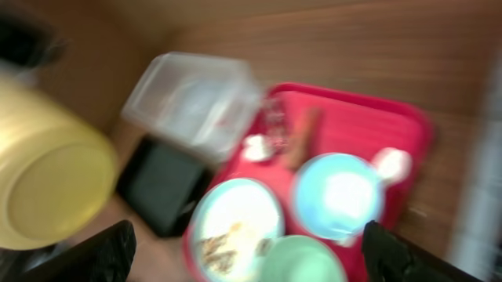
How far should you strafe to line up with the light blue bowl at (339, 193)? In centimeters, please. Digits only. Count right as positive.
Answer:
13.5
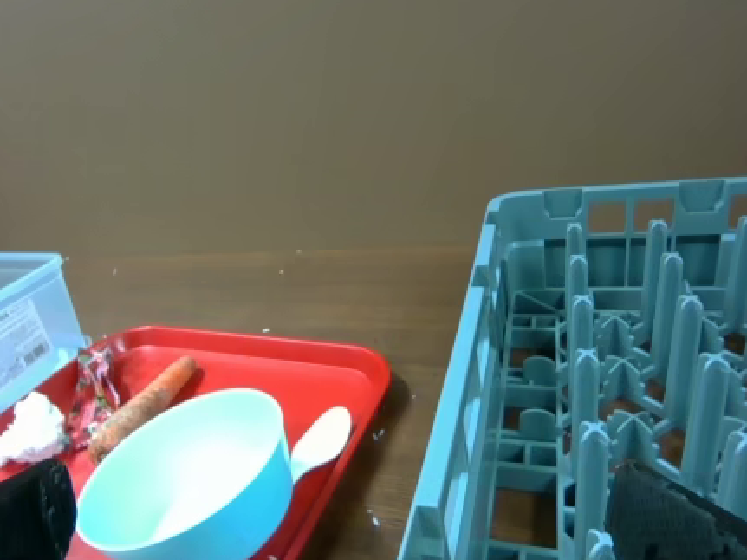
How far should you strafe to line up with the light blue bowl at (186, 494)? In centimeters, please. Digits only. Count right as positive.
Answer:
-9.6
